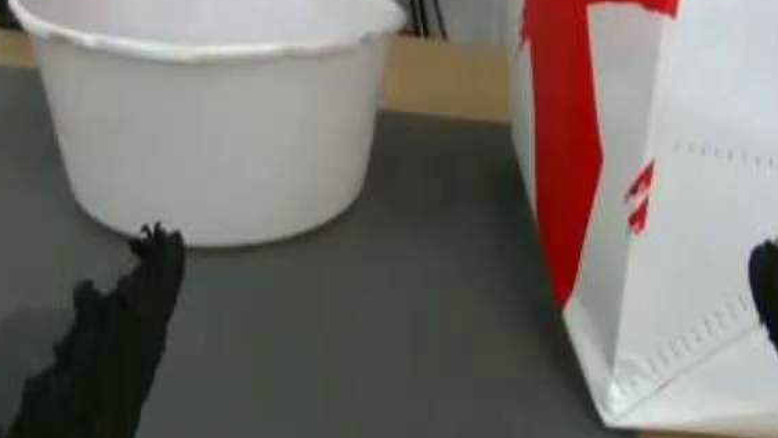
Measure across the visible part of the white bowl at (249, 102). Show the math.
Physical size ~ 18.4 cm
Endpoints: (49, 102), (377, 102)
Apparent size = 377 - 49 = 328 px
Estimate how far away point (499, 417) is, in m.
0.304
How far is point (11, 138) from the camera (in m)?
0.484
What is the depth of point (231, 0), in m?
0.528
